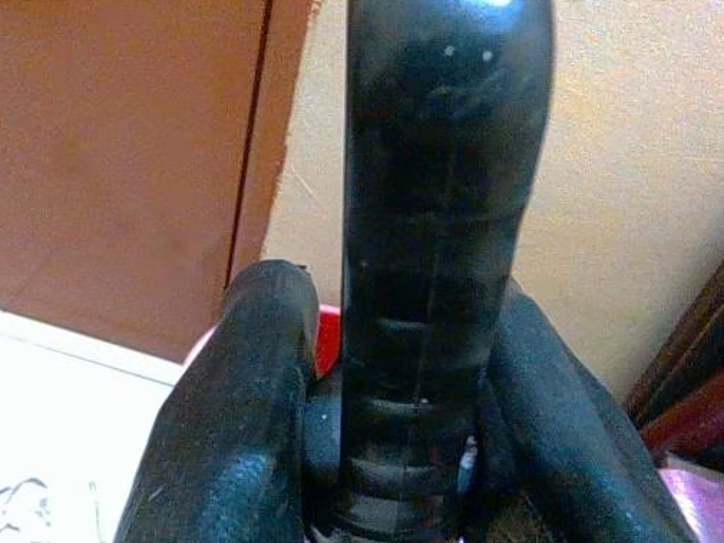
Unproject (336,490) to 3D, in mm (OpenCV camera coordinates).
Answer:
(-3, 26, 71)

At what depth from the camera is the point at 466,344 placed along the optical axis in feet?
0.20

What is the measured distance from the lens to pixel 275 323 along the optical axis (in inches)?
2.83

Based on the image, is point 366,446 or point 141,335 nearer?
point 366,446

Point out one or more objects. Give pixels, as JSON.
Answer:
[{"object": "black grip", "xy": [443, 196]}]

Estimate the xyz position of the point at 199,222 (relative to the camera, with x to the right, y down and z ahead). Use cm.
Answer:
(-18.7, -5.6, 65.4)

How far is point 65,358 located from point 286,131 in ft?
1.85

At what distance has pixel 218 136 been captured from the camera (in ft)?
1.84

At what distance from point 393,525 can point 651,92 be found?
48.8 centimetres

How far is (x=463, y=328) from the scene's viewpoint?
0.06 m

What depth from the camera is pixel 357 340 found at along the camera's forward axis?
0.200 feet

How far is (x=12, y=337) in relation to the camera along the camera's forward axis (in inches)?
33.98

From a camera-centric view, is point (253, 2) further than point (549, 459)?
Yes

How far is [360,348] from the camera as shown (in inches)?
2.41

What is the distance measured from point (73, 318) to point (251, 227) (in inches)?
14.29

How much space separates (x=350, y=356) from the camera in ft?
0.21

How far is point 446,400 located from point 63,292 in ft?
2.75

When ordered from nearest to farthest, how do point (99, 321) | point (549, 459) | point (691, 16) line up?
point (549, 459)
point (691, 16)
point (99, 321)
